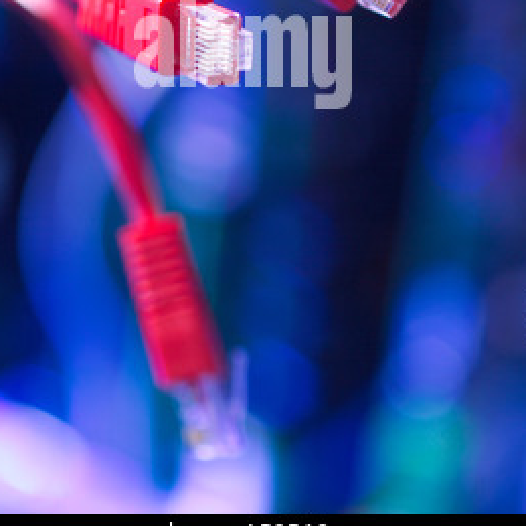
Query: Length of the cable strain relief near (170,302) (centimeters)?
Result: Approximately 2.6 centimeters
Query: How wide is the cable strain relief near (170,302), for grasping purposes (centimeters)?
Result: Approximately 1.1 centimeters
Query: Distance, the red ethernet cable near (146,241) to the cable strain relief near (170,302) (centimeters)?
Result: Approximately 1.1 centimeters
